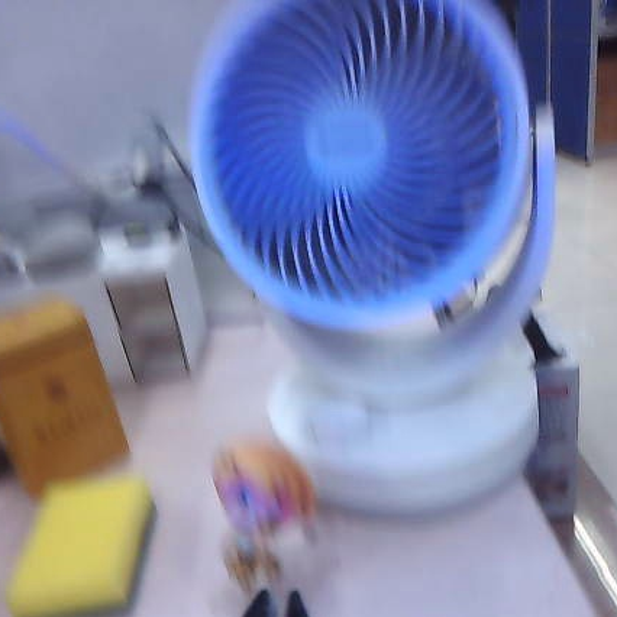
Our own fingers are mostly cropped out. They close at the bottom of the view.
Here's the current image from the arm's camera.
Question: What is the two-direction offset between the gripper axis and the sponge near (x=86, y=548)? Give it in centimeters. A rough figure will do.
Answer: left by 15 / down by 25

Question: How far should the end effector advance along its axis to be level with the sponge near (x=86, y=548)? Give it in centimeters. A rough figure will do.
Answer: 22

